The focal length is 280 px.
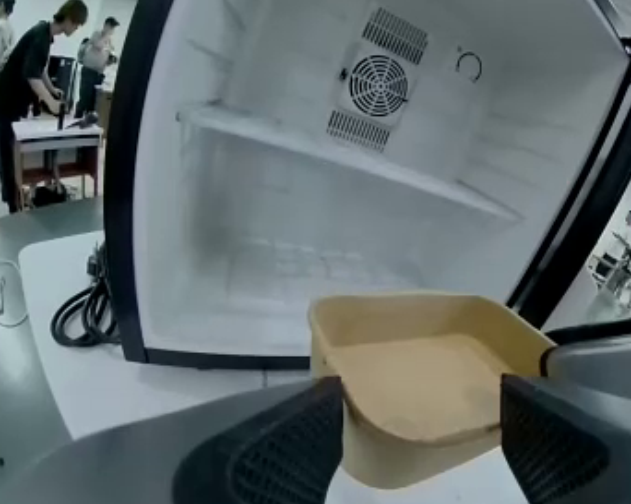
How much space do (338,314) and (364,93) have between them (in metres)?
0.303

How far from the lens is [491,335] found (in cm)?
14.4

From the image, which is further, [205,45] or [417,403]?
[205,45]

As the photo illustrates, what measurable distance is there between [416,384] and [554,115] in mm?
343

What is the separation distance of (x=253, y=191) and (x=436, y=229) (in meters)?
0.287

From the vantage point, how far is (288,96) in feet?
1.100

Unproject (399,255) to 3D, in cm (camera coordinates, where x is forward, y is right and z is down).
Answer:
(46.1, 14.0, 0.7)

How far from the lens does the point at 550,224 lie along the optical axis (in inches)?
9.27

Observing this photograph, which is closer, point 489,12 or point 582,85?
point 582,85

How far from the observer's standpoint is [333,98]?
341mm

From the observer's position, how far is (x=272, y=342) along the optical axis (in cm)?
26.6

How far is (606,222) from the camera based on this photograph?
0.626 ft

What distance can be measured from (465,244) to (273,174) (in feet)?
0.942

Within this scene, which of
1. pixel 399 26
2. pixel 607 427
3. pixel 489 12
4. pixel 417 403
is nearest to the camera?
pixel 607 427

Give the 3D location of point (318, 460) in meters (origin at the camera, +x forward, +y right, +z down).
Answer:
(0.080, -0.003, 0.066)

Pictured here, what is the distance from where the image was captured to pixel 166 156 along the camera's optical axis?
19.4 cm

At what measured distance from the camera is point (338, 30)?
29.8cm
